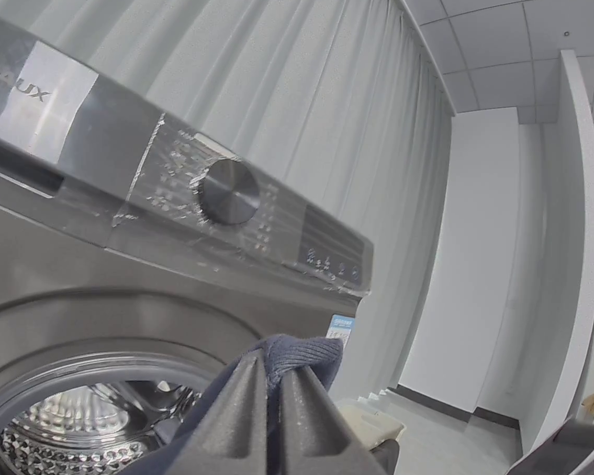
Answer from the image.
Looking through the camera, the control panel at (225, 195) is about 22.3 cm away.
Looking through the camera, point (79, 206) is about 15.4 cm away.
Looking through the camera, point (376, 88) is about 143.1 cm away.
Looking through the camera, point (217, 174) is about 21.8 cm away.
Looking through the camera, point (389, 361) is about 205.6 cm away.
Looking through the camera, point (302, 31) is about 98.6 cm away.
